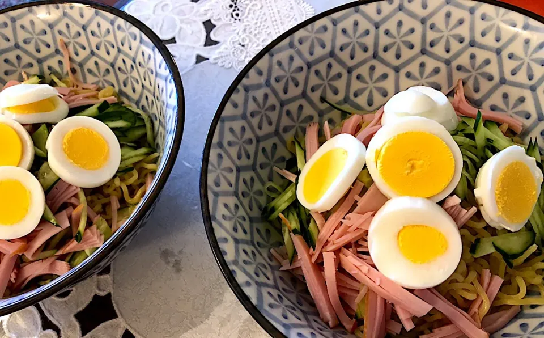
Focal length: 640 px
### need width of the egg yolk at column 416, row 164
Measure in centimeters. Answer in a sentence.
The real-world width of the egg yolk at column 416, row 164 is close to 3.6 cm.

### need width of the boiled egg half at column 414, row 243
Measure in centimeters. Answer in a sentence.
The real-world width of the boiled egg half at column 414, row 243 is close to 4.2 cm.

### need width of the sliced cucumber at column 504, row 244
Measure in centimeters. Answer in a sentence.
The real-world width of the sliced cucumber at column 504, row 244 is close to 1.1 cm.

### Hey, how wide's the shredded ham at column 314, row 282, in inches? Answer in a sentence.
The real-world width of the shredded ham at column 314, row 282 is close to 0.3 in.

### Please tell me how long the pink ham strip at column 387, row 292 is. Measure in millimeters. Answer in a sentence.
Lengthwise, the pink ham strip at column 387, row 292 comes in at around 43 mm.

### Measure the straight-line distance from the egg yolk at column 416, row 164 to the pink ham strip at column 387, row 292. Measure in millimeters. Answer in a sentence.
The distance from the egg yolk at column 416, row 164 to the pink ham strip at column 387, row 292 is 59 mm.

